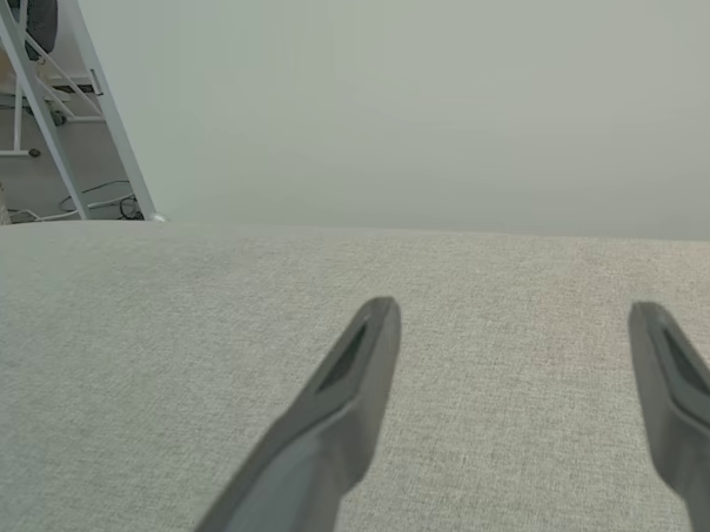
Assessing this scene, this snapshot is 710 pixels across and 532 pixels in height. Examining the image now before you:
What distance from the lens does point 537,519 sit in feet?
0.723

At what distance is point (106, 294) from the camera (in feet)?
1.519

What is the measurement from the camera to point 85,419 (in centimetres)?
33.7

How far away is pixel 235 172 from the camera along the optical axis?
859 millimetres

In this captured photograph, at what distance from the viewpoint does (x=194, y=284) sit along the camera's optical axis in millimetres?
452

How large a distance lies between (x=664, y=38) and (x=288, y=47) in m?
0.431

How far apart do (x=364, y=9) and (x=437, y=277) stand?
38.8 cm

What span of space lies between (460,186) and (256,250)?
1.020 feet

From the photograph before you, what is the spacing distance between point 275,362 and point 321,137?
47.4 centimetres

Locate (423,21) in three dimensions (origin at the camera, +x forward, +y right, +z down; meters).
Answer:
(0.629, 0.073, -0.268)

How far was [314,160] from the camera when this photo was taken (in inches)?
31.07

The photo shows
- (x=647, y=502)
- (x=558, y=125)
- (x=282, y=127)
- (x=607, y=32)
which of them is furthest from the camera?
(x=282, y=127)

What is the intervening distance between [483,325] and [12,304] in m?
0.346

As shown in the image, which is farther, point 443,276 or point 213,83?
point 213,83

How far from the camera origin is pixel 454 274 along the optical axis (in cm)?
40.3

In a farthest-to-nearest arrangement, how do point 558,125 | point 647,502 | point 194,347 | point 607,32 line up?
point 558,125, point 607,32, point 194,347, point 647,502

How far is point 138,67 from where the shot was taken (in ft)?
2.750

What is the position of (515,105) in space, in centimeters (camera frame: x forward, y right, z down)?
(62.8, 17.7, -18.2)

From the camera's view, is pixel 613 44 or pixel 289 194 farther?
pixel 289 194

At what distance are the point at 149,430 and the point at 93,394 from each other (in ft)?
0.186

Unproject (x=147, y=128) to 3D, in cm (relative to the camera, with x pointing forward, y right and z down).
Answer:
(88.9, -28.4, -19.3)

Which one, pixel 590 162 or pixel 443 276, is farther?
pixel 590 162

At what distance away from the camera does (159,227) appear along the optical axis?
59.4cm
